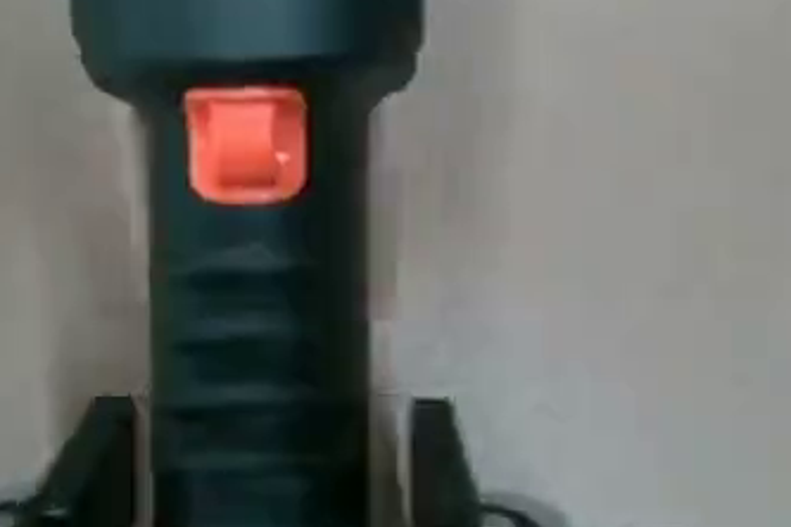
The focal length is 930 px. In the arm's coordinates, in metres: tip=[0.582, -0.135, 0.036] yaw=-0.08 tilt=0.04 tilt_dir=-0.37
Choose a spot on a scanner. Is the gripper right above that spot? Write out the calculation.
Scanner: at (255, 345)
Going straight down, the gripper lands at: (276, 442)
Error right in the image ≈ 0.000 m
Error up in the image ≈ 0.029 m
Image right, in the arm's axes = (cos(yaw), sin(yaw)) = (cos(-0.08), sin(-0.08)) = (0.997, -0.080)
Image up, in the arm's axes = (-sin(yaw), cos(yaw)) = (0.080, 0.997)
Move = error right · image right + error up · image up = 0.000 · (0.997, -0.080) + 0.029 · (0.080, 0.997) = (0.002, 0.029) m
Goal = tip + move = (0.582, -0.135) + (0.002, 0.029) = (0.584, -0.106) m
Distance to move = √(0.002² + 0.029²) = 0.029 m
Lined up (within 0.02 m)? 0.029 ≥ 0.02, so no
